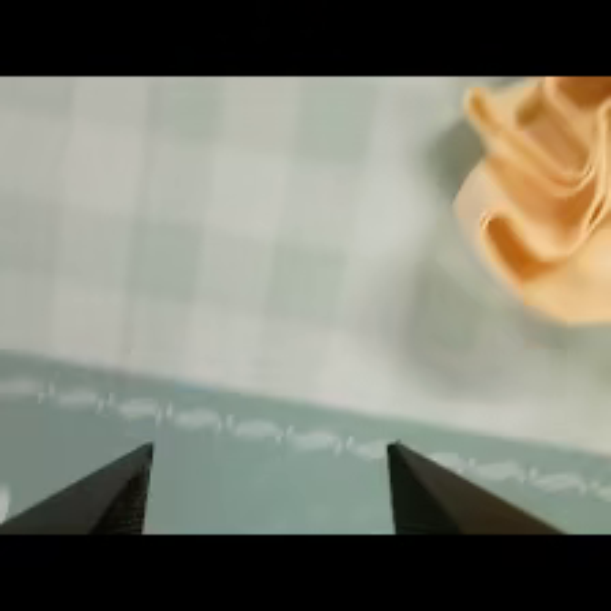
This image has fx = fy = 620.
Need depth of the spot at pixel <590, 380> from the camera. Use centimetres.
35.1 cm.
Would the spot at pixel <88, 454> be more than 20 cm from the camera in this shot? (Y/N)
Y.
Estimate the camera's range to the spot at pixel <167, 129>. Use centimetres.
34.0 cm.
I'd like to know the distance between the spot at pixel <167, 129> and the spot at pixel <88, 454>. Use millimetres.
192 mm.
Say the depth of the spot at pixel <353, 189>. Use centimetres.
34.0 cm.
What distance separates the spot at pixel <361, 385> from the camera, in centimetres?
35.7 cm.
